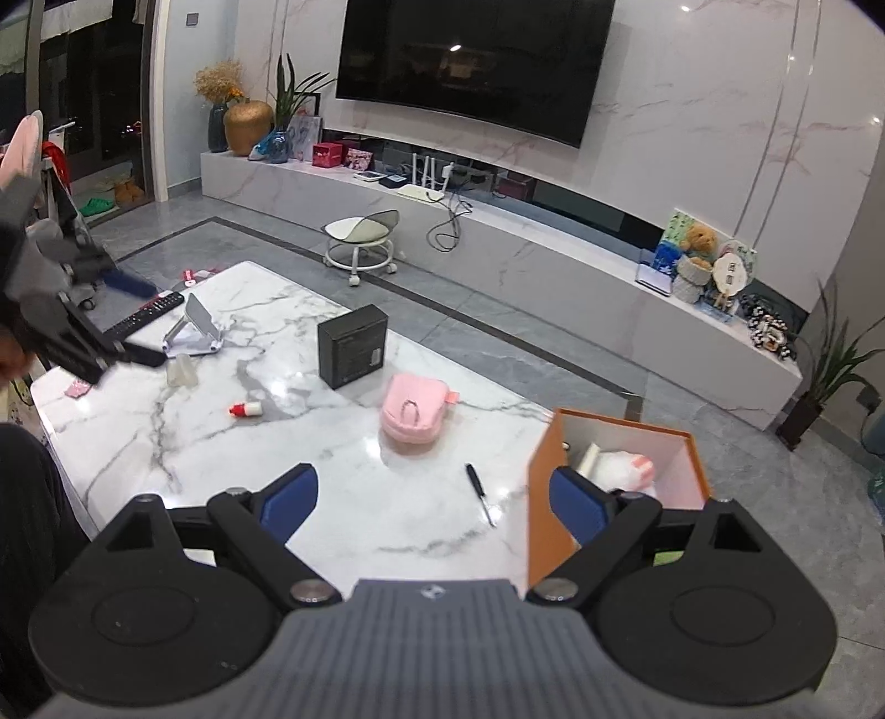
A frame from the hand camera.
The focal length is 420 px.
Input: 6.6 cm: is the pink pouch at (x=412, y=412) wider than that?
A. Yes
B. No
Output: A
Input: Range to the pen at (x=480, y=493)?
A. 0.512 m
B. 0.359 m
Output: A
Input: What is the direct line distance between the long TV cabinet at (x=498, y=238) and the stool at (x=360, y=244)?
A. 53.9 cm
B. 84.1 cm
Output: A
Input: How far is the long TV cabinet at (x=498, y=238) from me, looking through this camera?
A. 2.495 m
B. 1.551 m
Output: B
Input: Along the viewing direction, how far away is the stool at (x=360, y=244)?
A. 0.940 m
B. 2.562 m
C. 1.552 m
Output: C
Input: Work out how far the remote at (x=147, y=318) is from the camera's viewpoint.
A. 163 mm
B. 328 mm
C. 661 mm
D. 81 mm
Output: C
